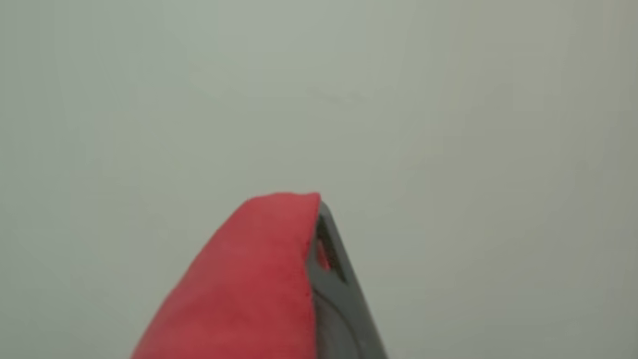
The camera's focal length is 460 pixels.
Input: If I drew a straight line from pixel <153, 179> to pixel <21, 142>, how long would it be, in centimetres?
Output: Around 15.1 centimetres.
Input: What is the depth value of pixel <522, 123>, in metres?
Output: Looks like 0.690 metres.
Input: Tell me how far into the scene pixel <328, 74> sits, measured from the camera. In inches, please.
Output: It's roughly 25.1 inches from the lens.
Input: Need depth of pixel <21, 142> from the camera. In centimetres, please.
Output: I'd say 50.2 centimetres.
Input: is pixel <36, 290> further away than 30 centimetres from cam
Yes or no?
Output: yes
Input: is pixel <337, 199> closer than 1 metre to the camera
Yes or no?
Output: yes
